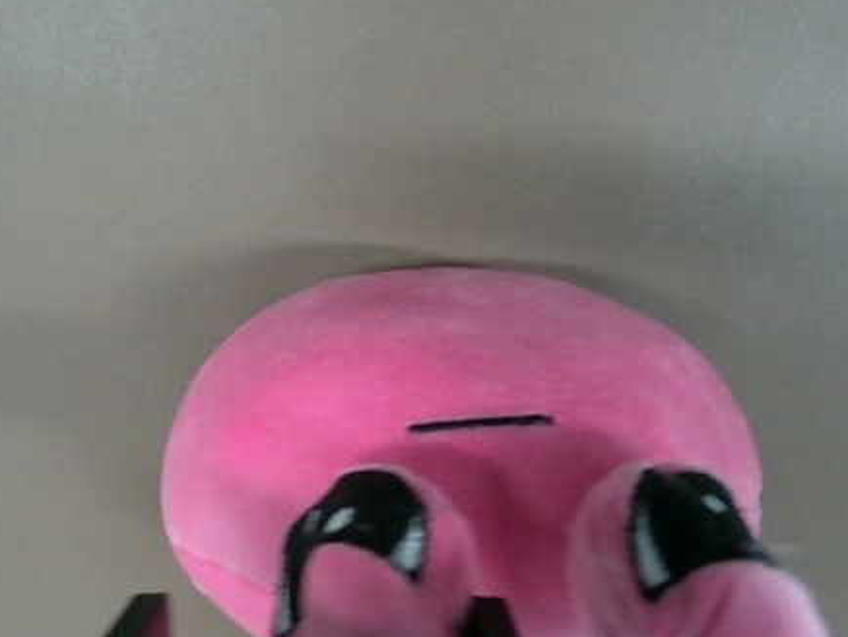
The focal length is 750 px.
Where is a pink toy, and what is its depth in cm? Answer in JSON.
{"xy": [408, 443], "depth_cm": 18.6}
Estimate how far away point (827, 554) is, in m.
0.345
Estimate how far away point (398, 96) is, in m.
0.276
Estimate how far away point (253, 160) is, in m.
0.284
